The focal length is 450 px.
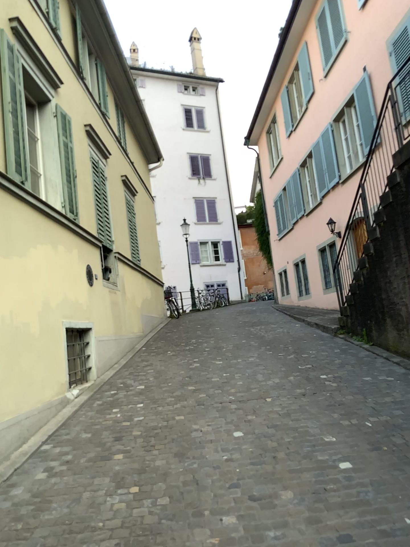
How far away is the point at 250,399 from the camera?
4930mm

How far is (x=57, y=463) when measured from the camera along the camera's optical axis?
3643 mm

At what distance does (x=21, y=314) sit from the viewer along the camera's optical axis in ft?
14.6

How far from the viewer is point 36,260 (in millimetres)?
4977

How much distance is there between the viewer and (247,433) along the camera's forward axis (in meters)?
3.98

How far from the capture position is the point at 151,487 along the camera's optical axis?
313cm

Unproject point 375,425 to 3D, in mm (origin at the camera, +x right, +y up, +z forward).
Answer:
(1494, -1346, 3959)

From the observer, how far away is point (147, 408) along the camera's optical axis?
494cm

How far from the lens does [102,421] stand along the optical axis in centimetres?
460

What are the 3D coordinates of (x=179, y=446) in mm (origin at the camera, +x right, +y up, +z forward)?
(-224, -1477, 3814)

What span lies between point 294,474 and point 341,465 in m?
0.36

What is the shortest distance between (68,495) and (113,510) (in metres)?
0.43

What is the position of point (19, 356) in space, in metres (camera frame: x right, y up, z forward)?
(-1.79, -0.81, 4.32)

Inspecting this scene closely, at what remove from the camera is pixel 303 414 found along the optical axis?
14.3 ft
